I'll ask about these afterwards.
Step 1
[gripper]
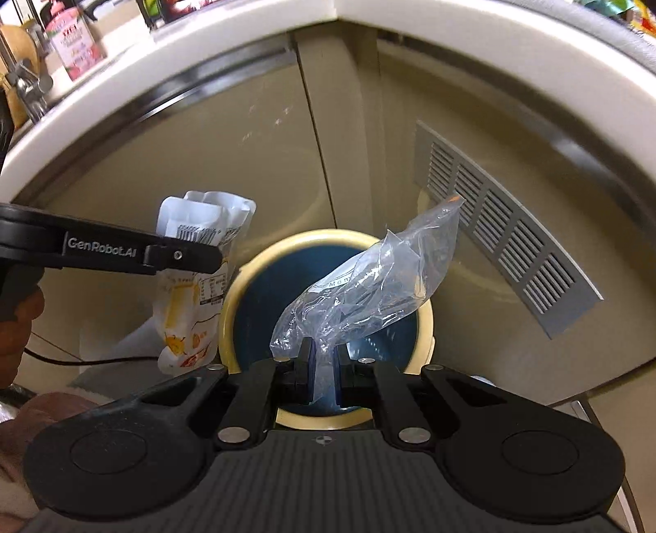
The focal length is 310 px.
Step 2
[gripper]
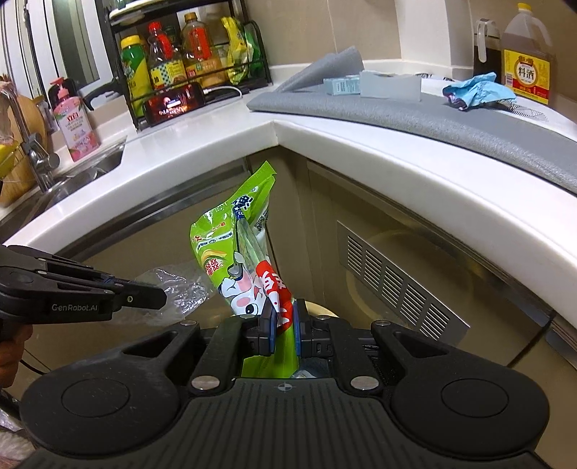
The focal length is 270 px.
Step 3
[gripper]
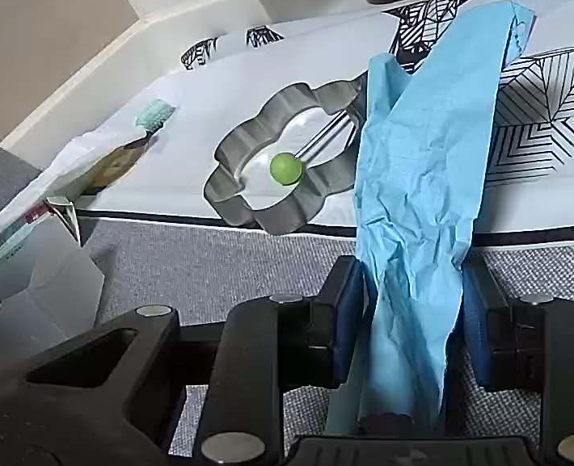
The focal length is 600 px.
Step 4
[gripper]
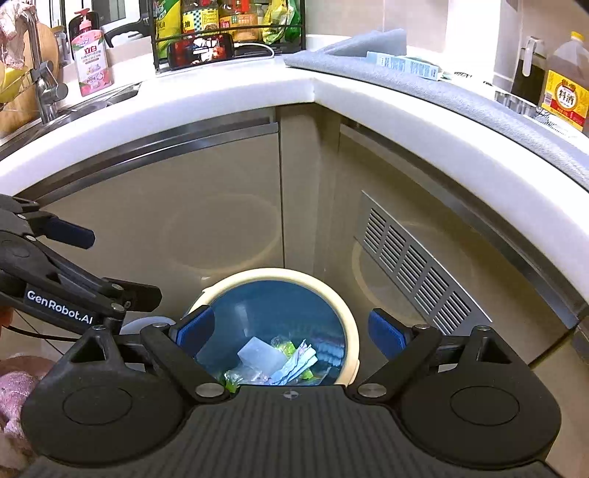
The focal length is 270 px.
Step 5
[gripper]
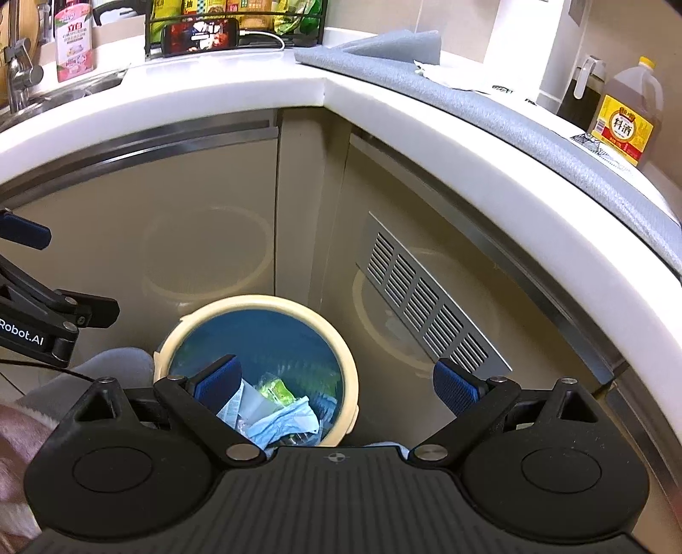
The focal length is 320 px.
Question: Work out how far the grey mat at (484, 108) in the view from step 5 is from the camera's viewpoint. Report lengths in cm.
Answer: 24.4

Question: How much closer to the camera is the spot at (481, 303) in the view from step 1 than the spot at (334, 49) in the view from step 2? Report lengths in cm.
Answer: 14.4

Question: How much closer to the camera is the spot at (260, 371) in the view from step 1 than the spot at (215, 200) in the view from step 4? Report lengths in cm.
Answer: 30.2

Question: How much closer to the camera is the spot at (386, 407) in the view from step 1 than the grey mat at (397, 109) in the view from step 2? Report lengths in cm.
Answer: 19.6

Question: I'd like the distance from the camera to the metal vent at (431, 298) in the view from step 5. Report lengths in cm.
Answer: 31.3

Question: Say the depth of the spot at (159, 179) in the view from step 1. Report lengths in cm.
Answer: 29.7

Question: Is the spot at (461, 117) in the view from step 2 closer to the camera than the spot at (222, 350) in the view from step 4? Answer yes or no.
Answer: Yes.

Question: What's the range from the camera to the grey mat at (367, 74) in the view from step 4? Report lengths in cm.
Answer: 28.7

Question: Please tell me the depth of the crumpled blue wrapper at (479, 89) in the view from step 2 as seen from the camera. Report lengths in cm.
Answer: 29.0

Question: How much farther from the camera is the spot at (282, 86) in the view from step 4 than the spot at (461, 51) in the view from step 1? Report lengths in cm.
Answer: 16.5

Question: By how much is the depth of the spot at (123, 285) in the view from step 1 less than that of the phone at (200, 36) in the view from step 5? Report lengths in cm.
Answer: 8.7

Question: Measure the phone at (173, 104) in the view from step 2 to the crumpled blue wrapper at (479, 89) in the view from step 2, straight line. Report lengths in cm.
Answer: 67.7

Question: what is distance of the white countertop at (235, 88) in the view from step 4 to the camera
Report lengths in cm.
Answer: 28.6

